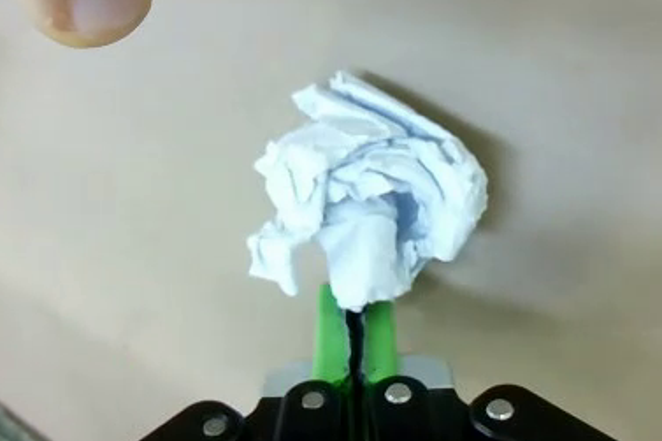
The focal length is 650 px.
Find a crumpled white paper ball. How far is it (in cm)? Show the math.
Pixel: (367, 187)
Endpoints: (264, 153), (452, 259)
Span in the image = √((452 − 264)² + (259 − 153)²) = 216 px
Physical span ≈ 5.0 cm
Depth = focal length × physical span ÷ span in the image = 650 × 5.0 ÷ 216 = 15.0 cm
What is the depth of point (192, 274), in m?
0.19
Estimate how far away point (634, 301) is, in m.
0.14
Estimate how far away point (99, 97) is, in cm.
20.3
